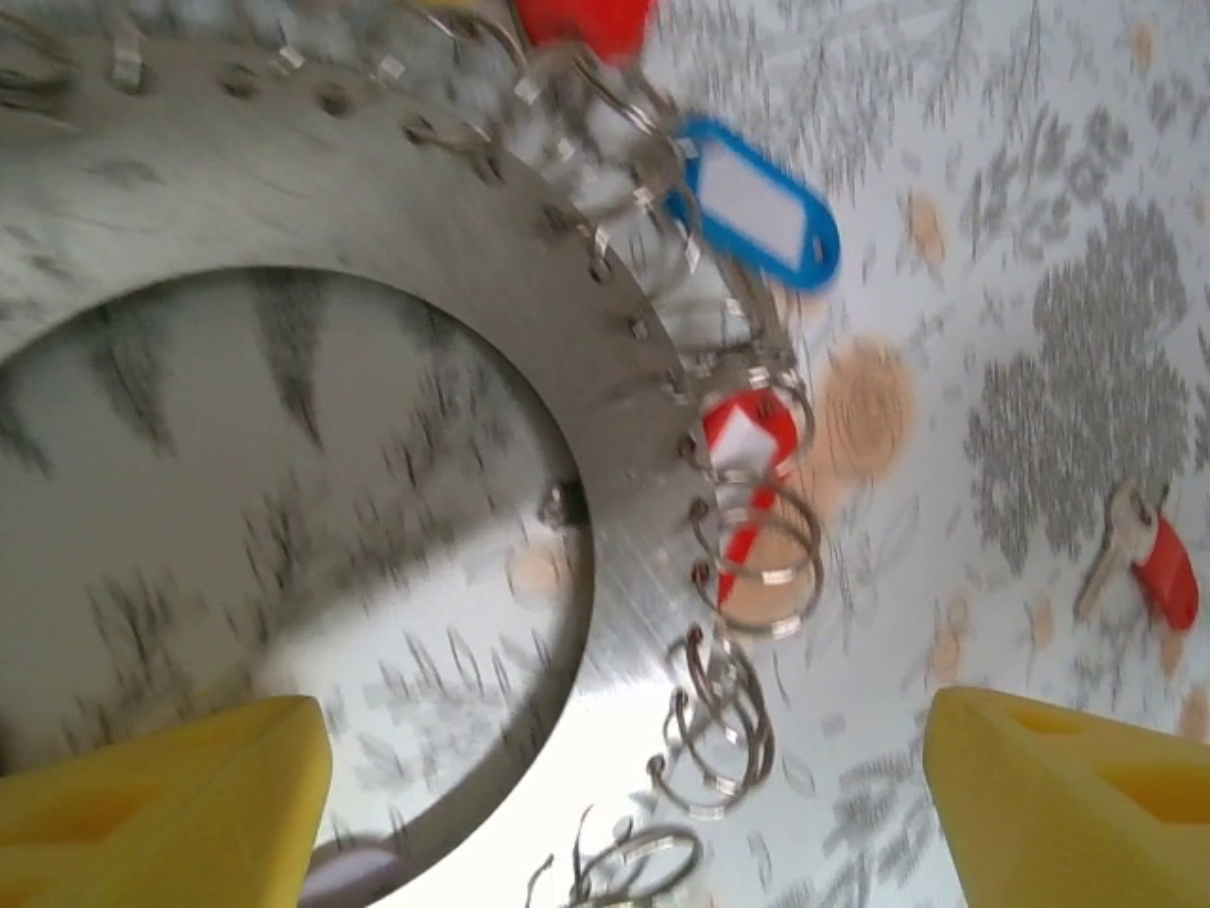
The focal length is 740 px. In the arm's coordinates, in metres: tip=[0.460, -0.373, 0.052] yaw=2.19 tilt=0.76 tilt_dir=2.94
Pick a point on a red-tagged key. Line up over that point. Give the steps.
Red-tagged key: pixel (749, 430)
Going straight down, the gripper lands at: (518, 675)
Error right in the image: about 0.050 m
Error up in the image: about 0.041 m
Image right, in the arm's axes = (cos(yaw), sin(yaw)) = (cos(2.19), sin(2.19)) = (-0.580, 0.814)
Image up, in the arm's axes = (-sin(yaw), cos(yaw)) = (-0.814, -0.580)
Move = error right * image right + error up * image up = 0.050 * (-0.580, 0.814) + 0.041 * (-0.814, -0.580) = (-0.062, 0.017) m
Target = tip + move = (0.460, -0.373) + (-0.062, 0.017) = (0.398, -0.356) m
Length of the move = sqrt((-0.062)^2 + 0.017^2) = 0.064 m
Lined up before moving (within 0.02 m)? 0.064 >= 0.02, so no
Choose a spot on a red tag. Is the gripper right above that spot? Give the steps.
Red tag: pixel (1165, 576)
Going straight down, the gripper lands at: (518, 675)
Error right in the image: about 0.238 m
Error up in the image: about -0.004 m
Image right, in the arm's axes = (cos(yaw), sin(yaw)) = (cos(2.19), sin(2.19)) = (-0.580, 0.814)
Image up, in the arm's axes = (-sin(yaw), cos(yaw)) = (-0.814, -0.580)
Move = error right * image right + error up * image up = 0.238 * (-0.580, 0.814) + (-0.004) * (-0.814, -0.580) = (-0.135, 0.196) m
Target = tip + move = (0.460, -0.373) + (-0.135, 0.196) = (0.325, -0.177) m
Length of the move = sqrt((-0.135)^2 + 0.196^2) = 0.238 m
Lined up (within 0.02 m)? 0.238 >= 0.02, so no
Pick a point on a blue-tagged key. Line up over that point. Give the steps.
Blue-tagged key: pixel (762, 218)
Going straight down, the gripper lands at: (518, 675)
Error right in the image: about 0.053 m
Error up in the image: about 0.083 m
Image right, in the arm's axes = (cos(yaw), sin(yaw)) = (cos(2.19), sin(2.19)) = (-0.580, 0.814)
Image up, in the arm's axes = (-sin(yaw), cos(yaw)) = (-0.814, -0.580)
Move = error right * image right + error up * image up = 0.053 * (-0.580, 0.814) + 0.083 * (-0.814, -0.580) = (-0.098, -0.005) m
Target = tip + move = (0.460, -0.373) + (-0.098, -0.005) = (0.362, -0.378) m
Length of the move = sqrt((-0.098)^2 + (-0.005)^2) = 0.098 m
Lined up before moving (within 0.02 m)? 0.098 >= 0.02, so no
